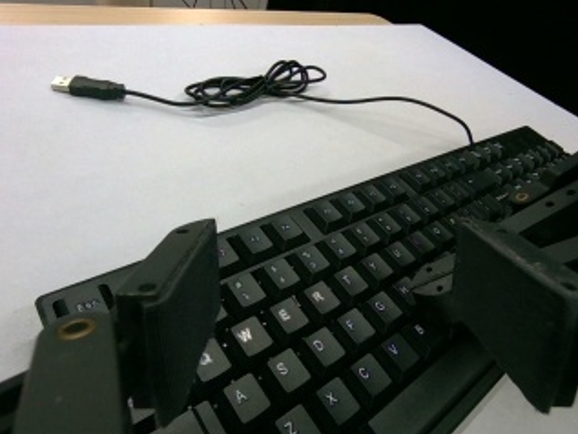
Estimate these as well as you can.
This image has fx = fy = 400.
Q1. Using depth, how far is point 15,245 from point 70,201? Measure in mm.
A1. 35 mm.

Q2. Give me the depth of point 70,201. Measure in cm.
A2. 21.1 cm.

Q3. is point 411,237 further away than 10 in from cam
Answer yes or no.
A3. No.

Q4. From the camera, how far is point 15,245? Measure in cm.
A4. 18.5 cm.

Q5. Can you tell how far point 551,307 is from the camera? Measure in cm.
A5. 6.7 cm.

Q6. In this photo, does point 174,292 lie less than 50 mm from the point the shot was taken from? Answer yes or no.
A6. No.

